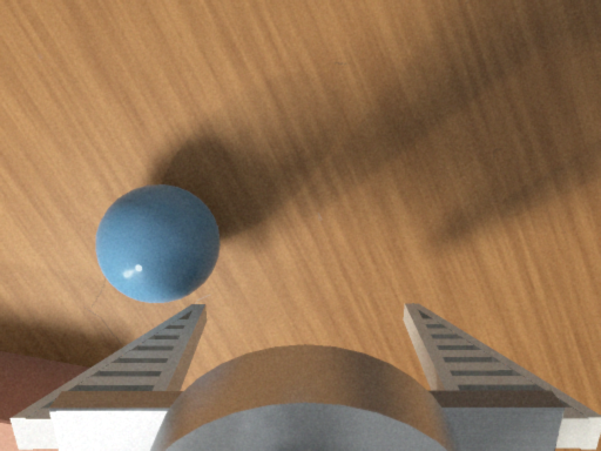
<question>Could you estimate how far the ball at (157, 243) is from the camera?</question>
<answer>Estimated at 0.127 metres.</answer>
<question>Tell me the distance from the camera to the surface at (441, 273).</question>
<answer>About 0.170 metres.</answer>
<question>In the actual world, the ball at (157, 243) is how far from the surface at (511, 267)?</question>
<answer>0.132 metres or so.</answer>
<question>How far is the surface at (335, 215) from where the picture was taken?</question>
<answer>Roughly 0.163 metres from the viewpoint.</answer>
<question>Is the surface at (571, 110) more than 0.09 metres from where the picture was taken?</question>
<answer>Yes.</answer>
<question>How much distance lies between the surface at (367, 243) and the surface at (571, 110), point to point?</question>
<answer>Somewhere around 0.084 metres.</answer>
<question>am i right that the surface at (324, 0) is further from camera than the surface at (511, 267)</question>
<answer>No.</answer>
<question>Compute the depth of the surface at (411, 365) in camera coordinates.</question>
<answer>It's 0.185 metres away.</answer>
